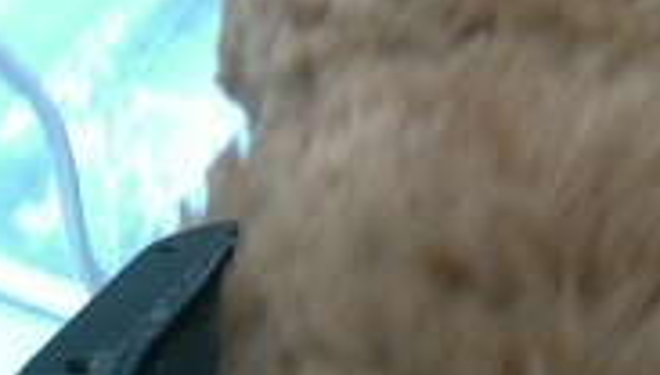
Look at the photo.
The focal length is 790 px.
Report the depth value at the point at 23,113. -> 31.4 cm
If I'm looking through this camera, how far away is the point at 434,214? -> 8.6 cm
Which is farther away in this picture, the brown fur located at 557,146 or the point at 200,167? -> the point at 200,167
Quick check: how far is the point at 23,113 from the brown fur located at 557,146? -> 26.8 cm
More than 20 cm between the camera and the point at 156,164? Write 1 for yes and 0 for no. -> 1
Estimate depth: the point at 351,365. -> 8.1 cm
